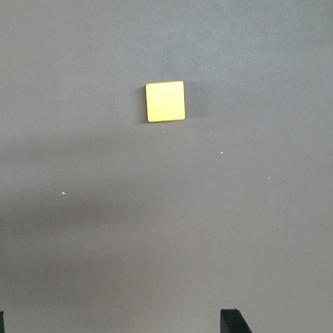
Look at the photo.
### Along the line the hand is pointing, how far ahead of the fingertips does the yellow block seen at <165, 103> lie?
Around 336 mm

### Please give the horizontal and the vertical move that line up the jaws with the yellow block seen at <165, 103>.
Right: 51 mm / up: 128 mm

